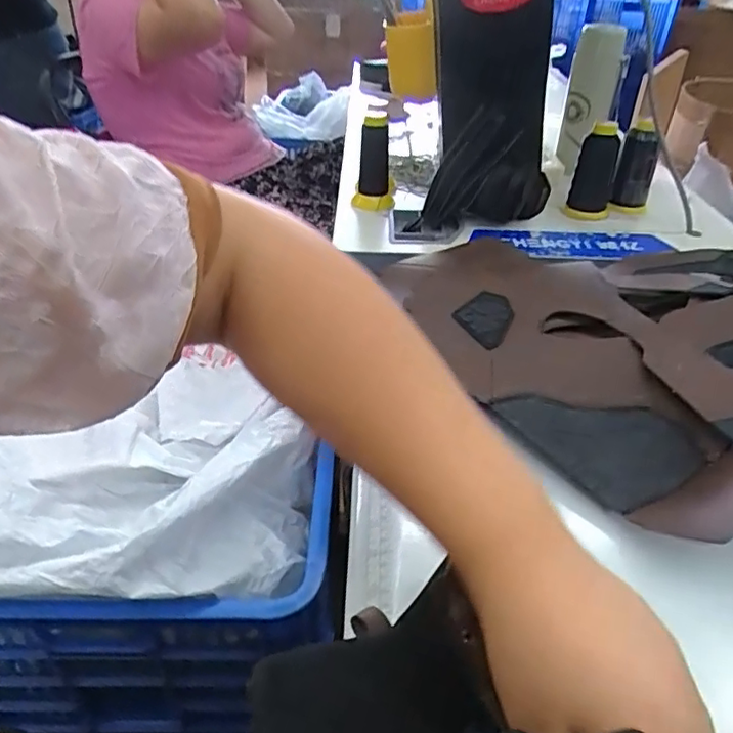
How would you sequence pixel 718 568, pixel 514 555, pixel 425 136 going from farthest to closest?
pixel 425 136 → pixel 718 568 → pixel 514 555

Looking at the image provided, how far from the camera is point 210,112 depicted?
3.586 ft

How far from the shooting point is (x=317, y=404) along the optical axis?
0.956 feet

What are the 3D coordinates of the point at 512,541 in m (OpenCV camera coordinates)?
(0.057, 0.068, 0.238)

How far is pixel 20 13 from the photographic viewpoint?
49.59 inches

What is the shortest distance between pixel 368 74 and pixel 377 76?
40mm

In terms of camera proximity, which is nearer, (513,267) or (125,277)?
(125,277)

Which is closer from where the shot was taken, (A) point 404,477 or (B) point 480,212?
(A) point 404,477

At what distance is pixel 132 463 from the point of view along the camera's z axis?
25.13 inches

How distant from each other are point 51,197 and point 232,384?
0.60 m

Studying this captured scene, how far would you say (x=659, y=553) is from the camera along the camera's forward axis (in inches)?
15.06

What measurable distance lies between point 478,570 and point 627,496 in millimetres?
231

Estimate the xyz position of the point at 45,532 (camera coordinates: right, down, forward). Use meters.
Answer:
(-0.289, 0.150, 0.547)

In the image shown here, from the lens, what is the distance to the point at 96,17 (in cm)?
100.8

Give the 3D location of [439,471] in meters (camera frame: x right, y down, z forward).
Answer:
(0.030, 0.044, 0.252)

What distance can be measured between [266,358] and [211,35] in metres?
0.79

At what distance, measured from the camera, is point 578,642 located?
0.763ft

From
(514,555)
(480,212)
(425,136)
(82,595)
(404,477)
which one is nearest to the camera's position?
(514,555)

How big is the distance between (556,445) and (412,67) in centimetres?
55.5

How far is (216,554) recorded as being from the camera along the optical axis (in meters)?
0.56

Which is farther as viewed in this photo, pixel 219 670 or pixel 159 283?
pixel 219 670

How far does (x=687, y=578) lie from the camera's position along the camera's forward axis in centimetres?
37.1

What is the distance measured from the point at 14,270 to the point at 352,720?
22.6 cm
